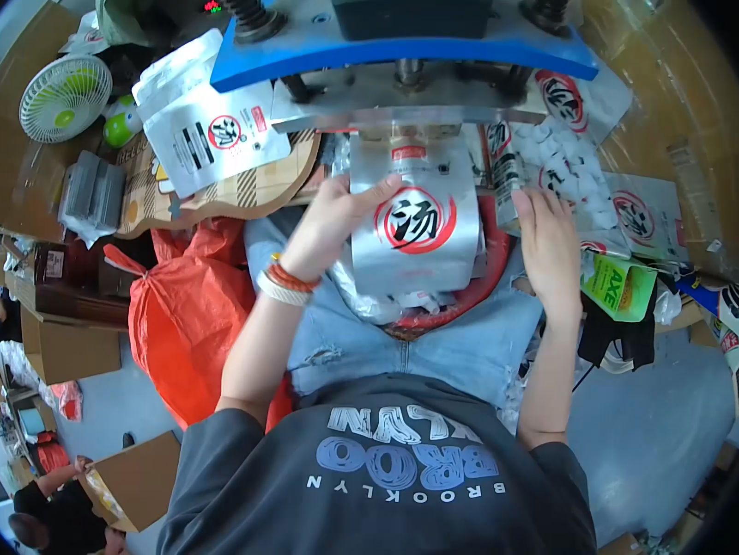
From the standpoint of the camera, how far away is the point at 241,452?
21.8 centimetres

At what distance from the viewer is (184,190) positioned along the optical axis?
34.9cm

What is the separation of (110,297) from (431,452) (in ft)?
5.79

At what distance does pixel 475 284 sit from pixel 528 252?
1.092 feet

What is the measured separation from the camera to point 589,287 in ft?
1.20

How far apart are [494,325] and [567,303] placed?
0.25m

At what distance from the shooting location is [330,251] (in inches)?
10.28

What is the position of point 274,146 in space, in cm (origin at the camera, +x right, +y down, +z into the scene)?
(-12.9, -18.0, 34.4)

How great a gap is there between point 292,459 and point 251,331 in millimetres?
144

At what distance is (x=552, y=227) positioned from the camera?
0.23 metres

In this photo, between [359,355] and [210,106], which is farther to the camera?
[359,355]

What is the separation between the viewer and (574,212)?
0.964 ft

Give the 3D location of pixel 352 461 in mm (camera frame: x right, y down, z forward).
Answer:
(-12, 167, 217)

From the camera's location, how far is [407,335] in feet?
1.79

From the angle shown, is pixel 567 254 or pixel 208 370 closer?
pixel 567 254

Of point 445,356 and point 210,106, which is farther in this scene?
point 445,356

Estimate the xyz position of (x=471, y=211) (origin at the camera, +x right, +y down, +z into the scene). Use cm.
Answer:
(10.4, -6.7, 27.0)

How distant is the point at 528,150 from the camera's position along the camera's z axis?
294 millimetres

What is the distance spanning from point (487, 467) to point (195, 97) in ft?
1.88

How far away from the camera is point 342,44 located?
0.358 ft

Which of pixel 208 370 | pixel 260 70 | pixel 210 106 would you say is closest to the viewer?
pixel 260 70

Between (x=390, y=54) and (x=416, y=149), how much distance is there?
6.59 inches

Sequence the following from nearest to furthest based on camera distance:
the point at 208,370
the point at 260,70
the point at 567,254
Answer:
1. the point at 260,70
2. the point at 567,254
3. the point at 208,370
